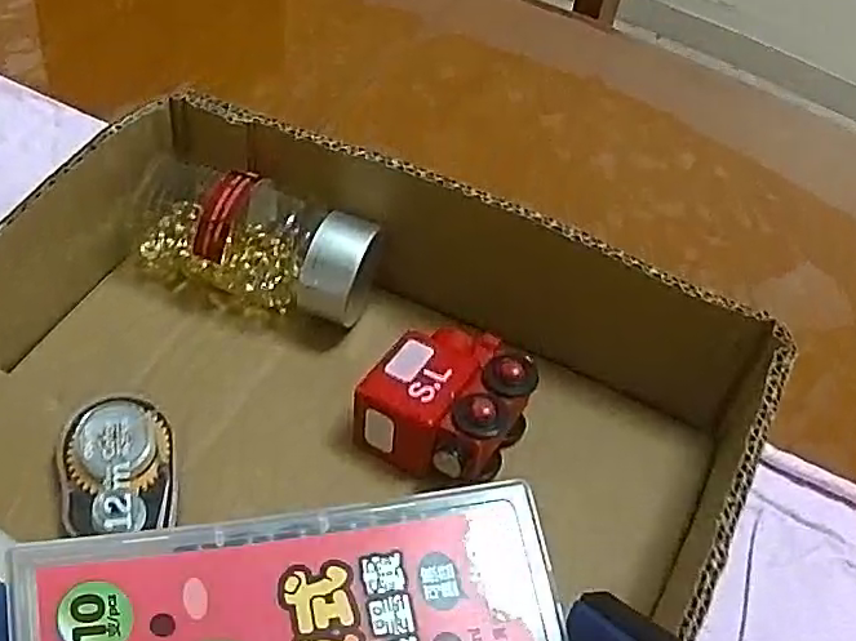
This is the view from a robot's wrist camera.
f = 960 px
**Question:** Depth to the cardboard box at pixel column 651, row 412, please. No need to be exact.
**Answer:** 34 centimeters from the camera.

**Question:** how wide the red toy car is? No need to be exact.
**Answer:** About 6 centimeters across.

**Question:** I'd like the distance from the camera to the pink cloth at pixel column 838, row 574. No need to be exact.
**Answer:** I'd say 30 centimeters.

